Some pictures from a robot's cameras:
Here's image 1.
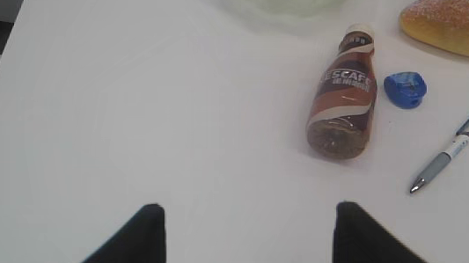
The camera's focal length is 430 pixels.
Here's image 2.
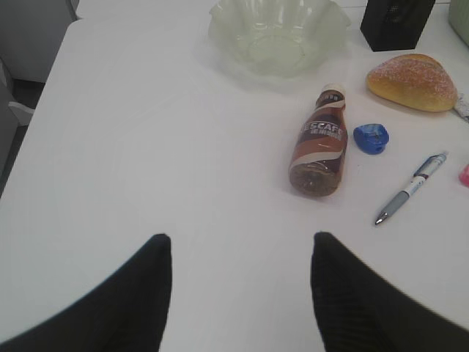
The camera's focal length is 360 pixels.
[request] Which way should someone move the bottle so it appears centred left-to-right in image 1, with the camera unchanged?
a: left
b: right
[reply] a
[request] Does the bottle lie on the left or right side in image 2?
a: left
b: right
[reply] b
